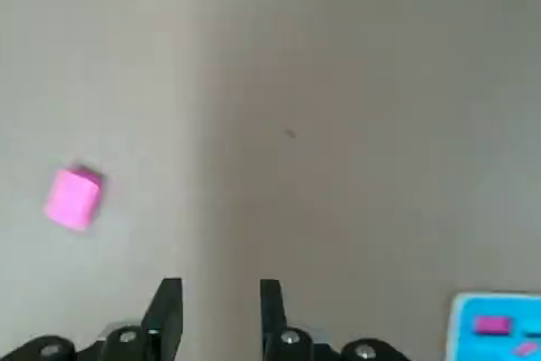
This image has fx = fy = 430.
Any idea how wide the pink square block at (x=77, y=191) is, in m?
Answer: 0.031
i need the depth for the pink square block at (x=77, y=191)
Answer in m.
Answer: 0.267
